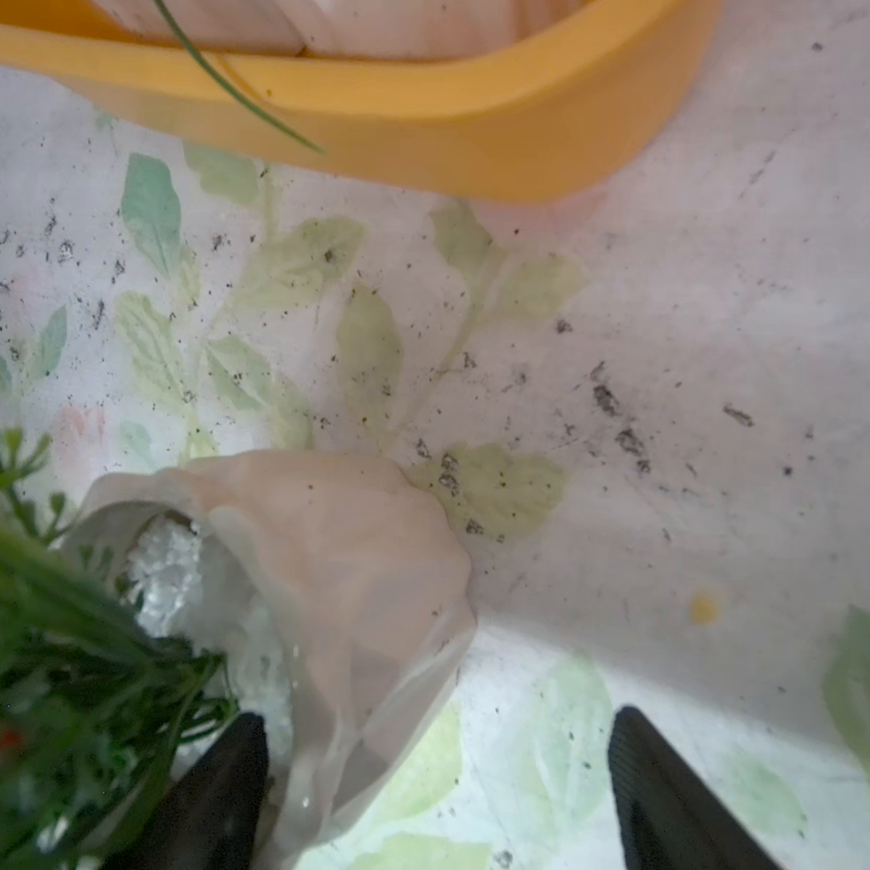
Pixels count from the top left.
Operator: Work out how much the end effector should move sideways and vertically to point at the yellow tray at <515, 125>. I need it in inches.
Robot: Right: 0.6 in; up: 3.9 in
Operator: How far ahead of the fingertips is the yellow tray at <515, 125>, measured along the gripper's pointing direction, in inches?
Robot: 2.1 in
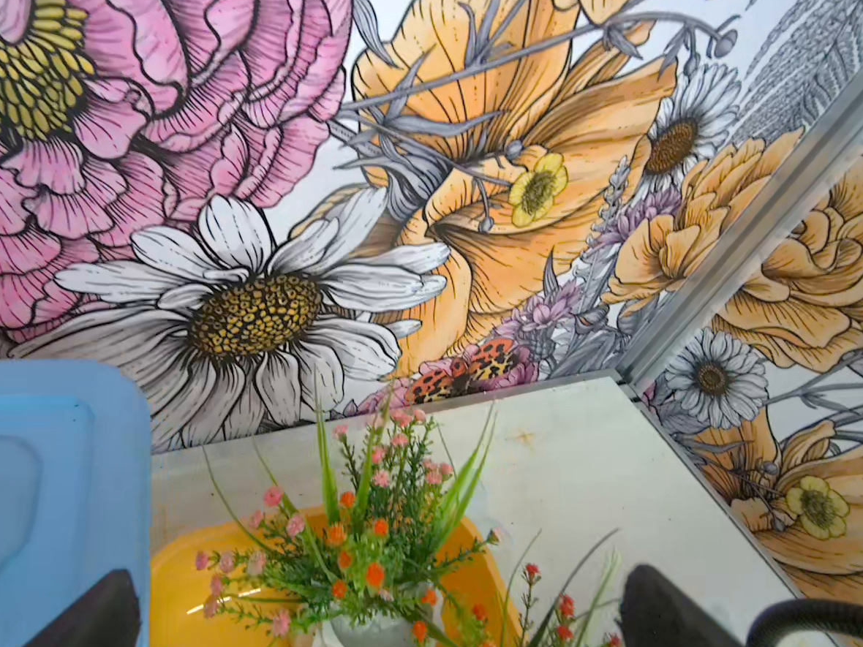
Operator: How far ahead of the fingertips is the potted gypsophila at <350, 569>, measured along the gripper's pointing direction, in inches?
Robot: 4.4 in
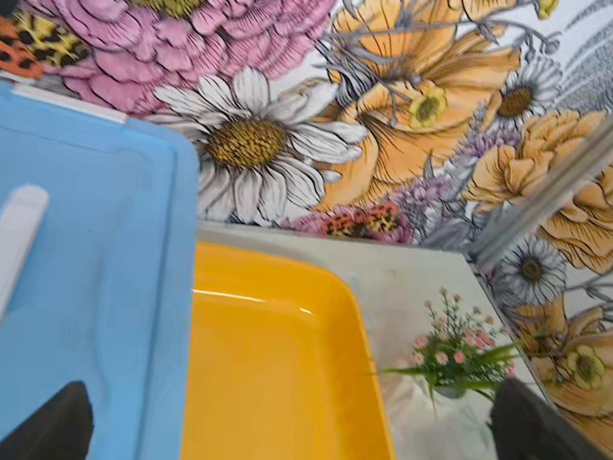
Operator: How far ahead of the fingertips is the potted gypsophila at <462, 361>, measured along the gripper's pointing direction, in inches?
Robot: 9.7 in
